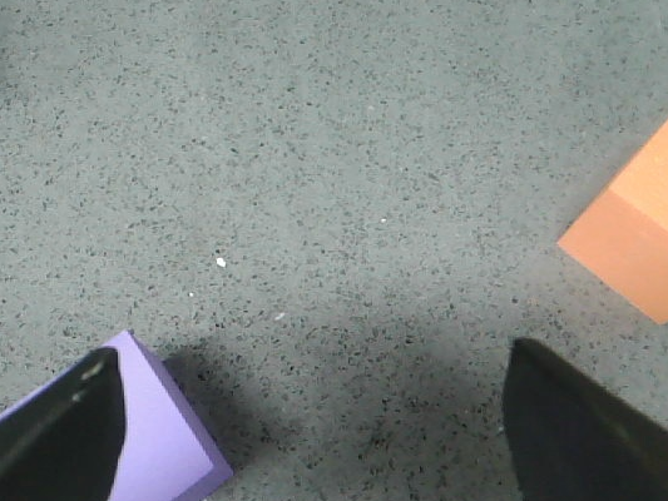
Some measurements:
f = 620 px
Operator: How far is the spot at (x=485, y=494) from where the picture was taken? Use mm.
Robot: Around 270 mm.
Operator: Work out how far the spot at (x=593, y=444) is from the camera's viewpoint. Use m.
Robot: Its depth is about 0.082 m.
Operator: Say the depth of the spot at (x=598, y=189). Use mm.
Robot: Depth: 325 mm.
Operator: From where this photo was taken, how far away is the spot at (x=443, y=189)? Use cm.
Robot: Approximately 32.1 cm.
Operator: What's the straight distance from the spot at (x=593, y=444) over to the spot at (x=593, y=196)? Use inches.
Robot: About 10.5 in apart.
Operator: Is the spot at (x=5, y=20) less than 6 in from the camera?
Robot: No
